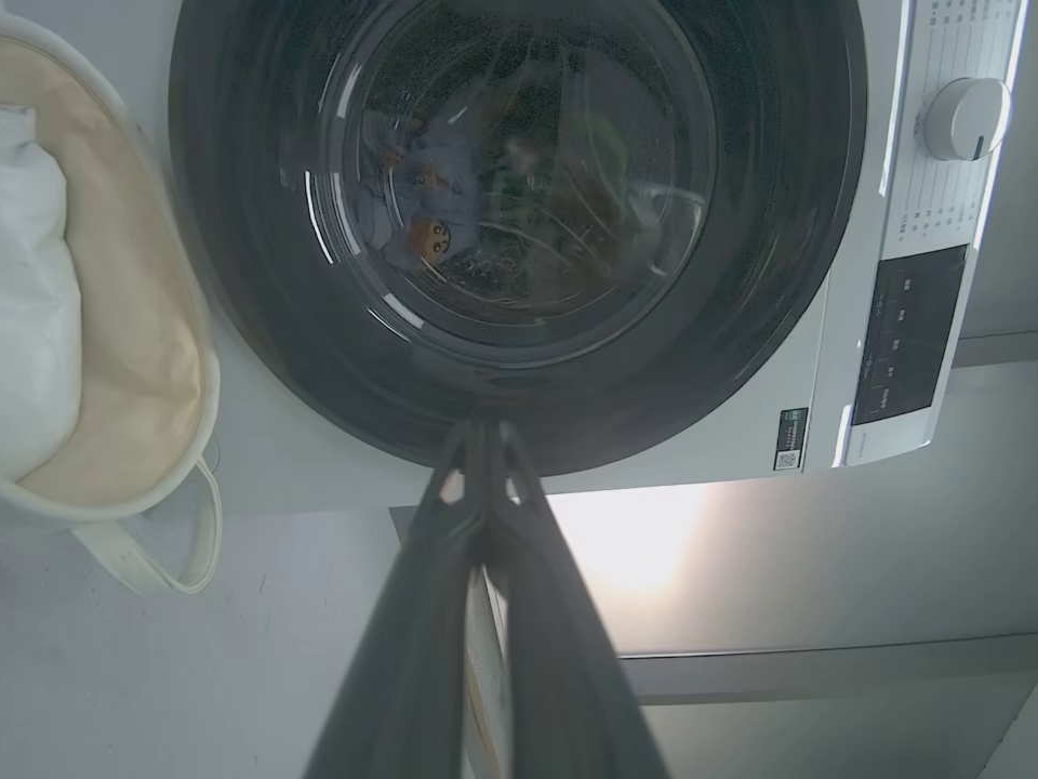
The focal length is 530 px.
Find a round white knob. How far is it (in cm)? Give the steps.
Position in the image: (963, 116)
Edge pixels: (965, 78), (965, 160)
Size in pixels = 160 − 78 = 82 px
Actual size ≈ 6.5 cm
Distance from the camera = focal length × actual size / size in pixels = 530 × 6.5 / 82 = 42.0 cm
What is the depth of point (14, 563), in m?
0.482
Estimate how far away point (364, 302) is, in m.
0.470
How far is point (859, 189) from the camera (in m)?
0.407
